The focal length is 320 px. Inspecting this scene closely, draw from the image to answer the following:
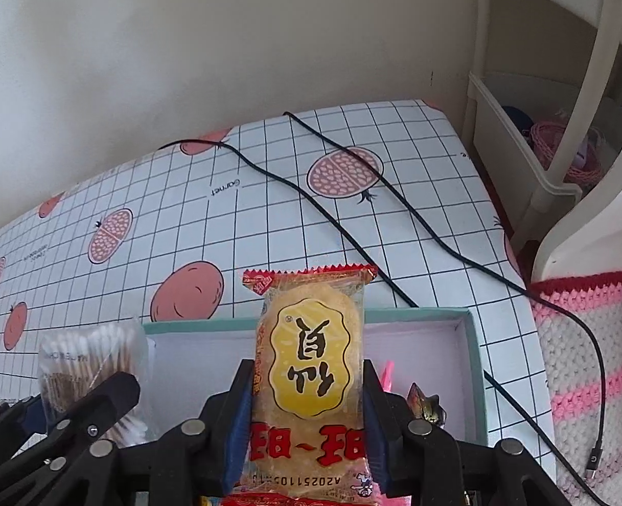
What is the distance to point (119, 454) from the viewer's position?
59mm

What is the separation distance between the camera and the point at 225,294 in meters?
0.233

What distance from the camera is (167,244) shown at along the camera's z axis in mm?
270

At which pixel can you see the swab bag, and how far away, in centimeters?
(92, 360), 11.5 centimeters

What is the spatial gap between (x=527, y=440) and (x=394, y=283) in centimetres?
14.7

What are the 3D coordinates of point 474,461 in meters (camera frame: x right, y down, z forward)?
(0.044, 0.053, 0.061)

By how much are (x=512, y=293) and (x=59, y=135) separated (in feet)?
2.014

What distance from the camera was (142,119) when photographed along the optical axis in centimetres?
38.2

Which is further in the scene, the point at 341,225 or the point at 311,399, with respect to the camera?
the point at 341,225

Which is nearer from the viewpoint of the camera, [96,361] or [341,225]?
[96,361]

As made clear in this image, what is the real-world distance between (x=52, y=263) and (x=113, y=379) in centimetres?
30.5

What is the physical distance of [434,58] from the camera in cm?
33.2

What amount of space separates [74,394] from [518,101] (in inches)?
21.34

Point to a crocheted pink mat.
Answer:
(574, 356)

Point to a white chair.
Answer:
[614, 181]

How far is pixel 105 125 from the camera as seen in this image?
0.372m

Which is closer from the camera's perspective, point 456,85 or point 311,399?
point 311,399

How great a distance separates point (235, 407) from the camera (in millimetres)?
82

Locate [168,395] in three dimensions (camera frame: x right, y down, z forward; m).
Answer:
(-0.103, 0.101, 0.193)

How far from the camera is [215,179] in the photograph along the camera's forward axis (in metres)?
0.300
